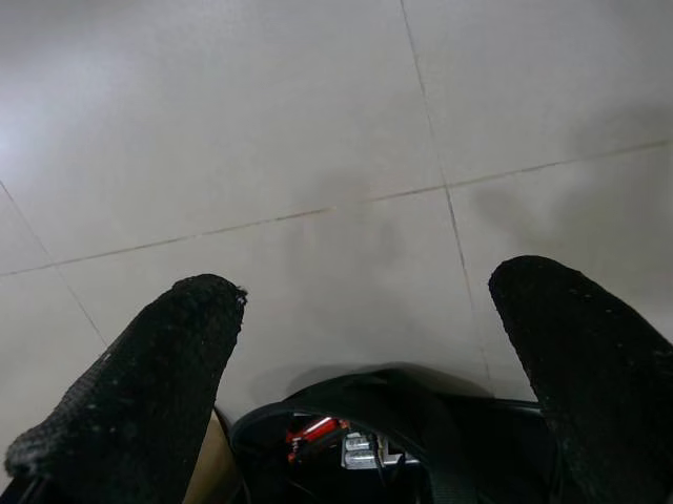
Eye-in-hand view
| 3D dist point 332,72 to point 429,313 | 0.26 meters |
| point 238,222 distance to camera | 0.48 meters |
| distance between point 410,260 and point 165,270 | 0.33 meters |
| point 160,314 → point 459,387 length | 0.48 meters |
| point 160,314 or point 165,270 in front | point 160,314 |
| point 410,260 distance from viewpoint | 0.43 meters |
